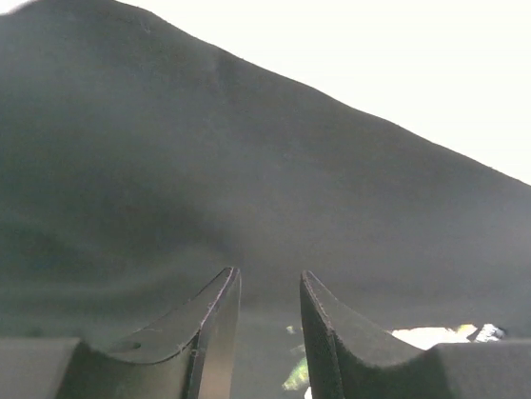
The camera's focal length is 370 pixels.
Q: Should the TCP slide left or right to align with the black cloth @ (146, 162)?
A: Left.
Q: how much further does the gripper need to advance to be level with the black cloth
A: 41mm.
